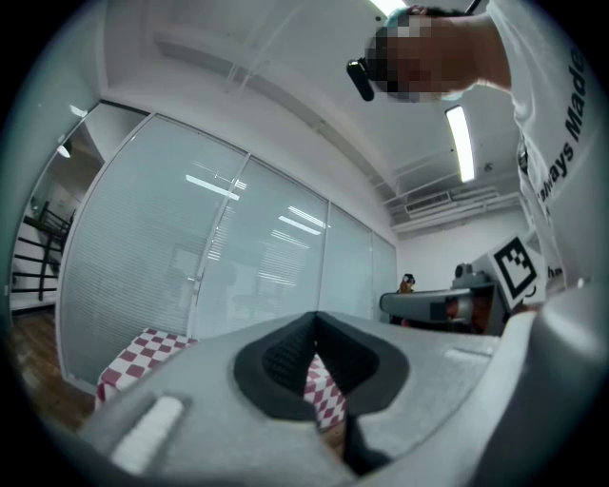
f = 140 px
The surface at x=393, y=146: less than 3 m from camera? (Y/N)
Answer:
Y.
How far apart are the surface at x=393, y=146 and the surface at x=318, y=163 in real space, point to point?
Answer:
About 1.29 m.
Which is the more faraway one, the surface at x=310, y=112 or the surface at x=225, y=140?
Answer:
The surface at x=310, y=112.
Can you tell how far the surface at x=201, y=290 is from the camera?
Answer:
About 0.83 m.
Let me check the distance from the surface at x=201, y=290 to the surface at x=387, y=127.
Answer:
About 2.84 m.
